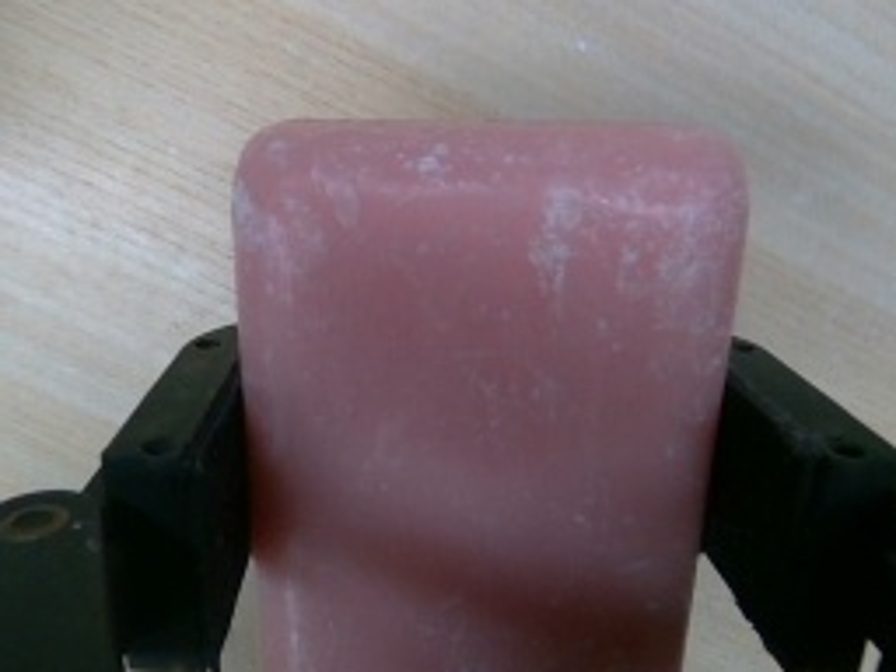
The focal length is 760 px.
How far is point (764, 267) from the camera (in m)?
0.13
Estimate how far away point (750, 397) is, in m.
0.08
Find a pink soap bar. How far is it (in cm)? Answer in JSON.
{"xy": [488, 267], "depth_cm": 7.1}
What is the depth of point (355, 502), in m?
0.08
